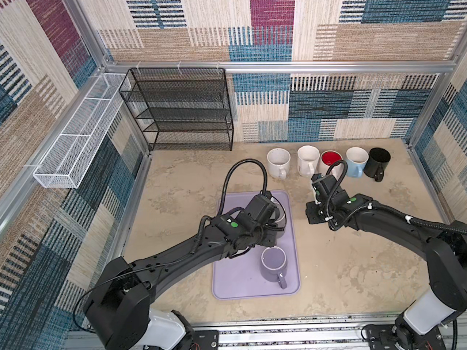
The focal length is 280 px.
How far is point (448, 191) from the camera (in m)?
1.04
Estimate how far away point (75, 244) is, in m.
0.81
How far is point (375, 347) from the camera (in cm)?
74.0
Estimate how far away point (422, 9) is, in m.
0.84
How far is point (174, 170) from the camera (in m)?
1.15
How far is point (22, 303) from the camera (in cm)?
63.8
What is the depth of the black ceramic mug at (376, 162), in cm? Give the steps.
Physical size ≈ 12.0 cm
Edge pixels: (371, 176), (382, 148)
Size in the image = √((382 - 371)² + (176 - 148)²) = 30 px
Distance from the camera = focal length · physical size / size in the image = 280 · 12.0 / 30 = 112.0 cm
